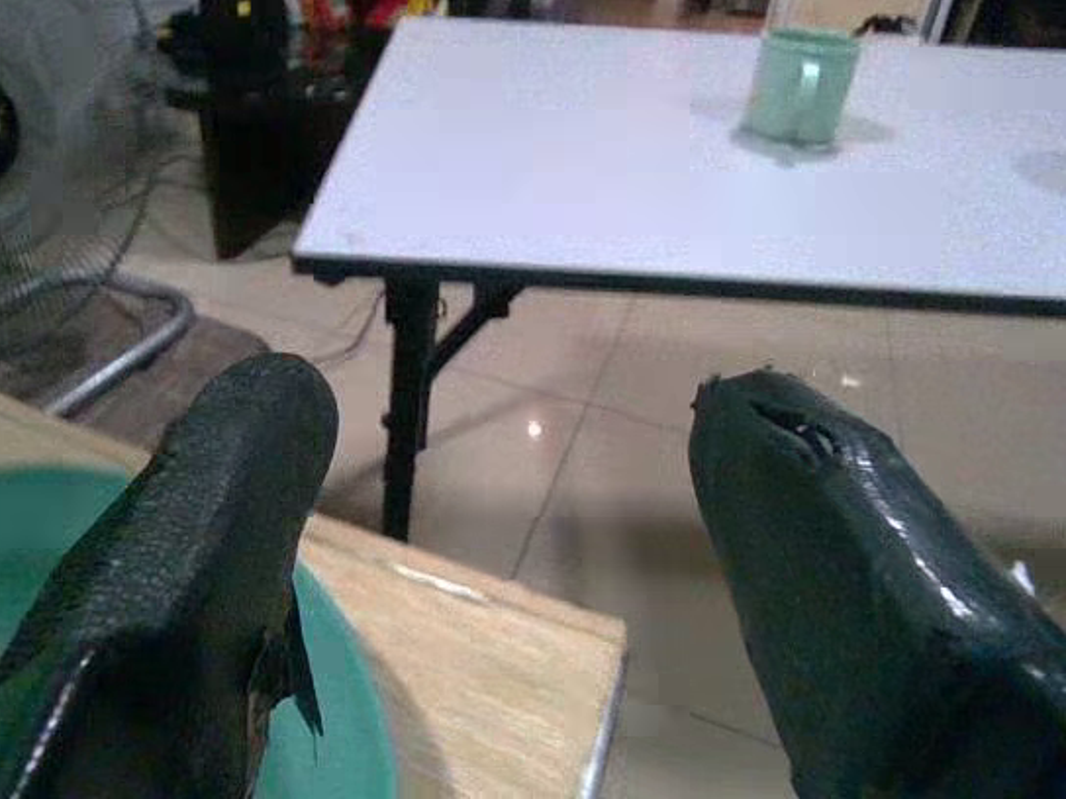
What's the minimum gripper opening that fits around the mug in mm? ~76 millimeters
